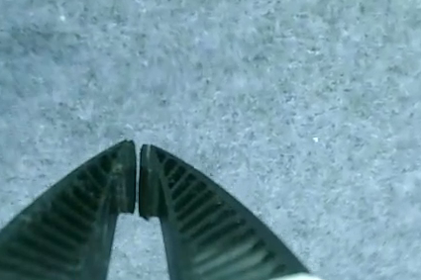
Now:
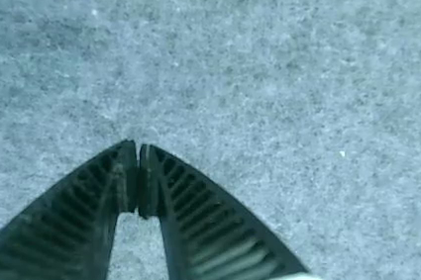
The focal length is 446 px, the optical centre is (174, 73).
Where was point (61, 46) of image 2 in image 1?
[34, 52]
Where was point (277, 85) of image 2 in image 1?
[247, 77]
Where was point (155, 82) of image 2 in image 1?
[127, 82]
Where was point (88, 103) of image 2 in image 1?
[64, 105]
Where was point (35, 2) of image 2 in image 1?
[4, 11]
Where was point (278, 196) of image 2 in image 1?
[257, 184]
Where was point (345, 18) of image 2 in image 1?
[307, 8]
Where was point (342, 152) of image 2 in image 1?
[315, 138]
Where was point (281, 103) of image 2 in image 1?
[252, 94]
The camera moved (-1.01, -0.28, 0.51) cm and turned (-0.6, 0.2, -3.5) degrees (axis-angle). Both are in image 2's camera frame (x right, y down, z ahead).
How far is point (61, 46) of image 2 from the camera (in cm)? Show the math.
Same point in image 1: (34, 52)
Lens distortion: small
Corrected for the turn = (34, 52) rotated by (0.6, -0.2, 3.5) degrees = (34, 39)
Shift in x = 34 - 61 = -27 px
Pixels from centre = 34 - 174 = -140 px
Depth = (focal length · move right - pixels from centre · move ahead) / shift = (446 · (-1.01) - (-140) · 0.51) / (-27) = (-450.46 - (-71.4)) / (-27) = -379.06 / (-27) = 14.0 cm
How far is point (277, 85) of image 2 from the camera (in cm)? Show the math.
Same point in image 1: (247, 77)
Lens distortion: small
Corrected for the turn = (247, 77) rotated by (0.6, -0.2, 3.5) degrees = (245, 77)
Shift in x = 245 - 277 = -32 px
Pixels from centre = 245 - 174 = 71 px
Depth = (focal length · move right - pixels from centre · move ahead) / shift = (446 · (-1.01) - 71 · 0.51) / (-32) = (-450.46 - 36.21) / (-32) = -486.67 / (-32) = 15.2 cm
